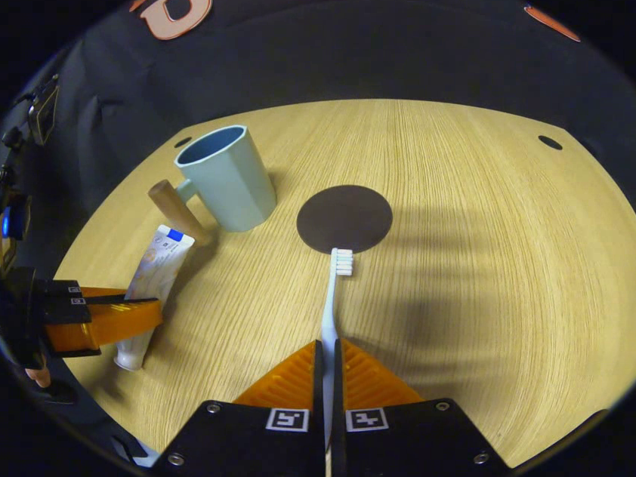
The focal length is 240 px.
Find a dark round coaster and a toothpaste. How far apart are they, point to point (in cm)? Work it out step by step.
Dark round coaster: at (344, 220), depth ≈ 20.4 cm
Toothpaste: at (166, 252), depth ≈ 15.9 cm
Gap in the image plane ≈ 14.2 cm
Depth gap = 20.4 − 15.9 = 4.5 cm
Distance = √(gap in the image plane² + depth gap²) = √(14.2² + 4.5²) = 14.9 cm
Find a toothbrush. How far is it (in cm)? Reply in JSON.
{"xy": [341, 260], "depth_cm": 17.1}
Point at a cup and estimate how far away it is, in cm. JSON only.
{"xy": [220, 165], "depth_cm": 15.5}
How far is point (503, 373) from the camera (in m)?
0.103
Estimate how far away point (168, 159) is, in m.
0.415
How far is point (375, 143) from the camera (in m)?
0.285
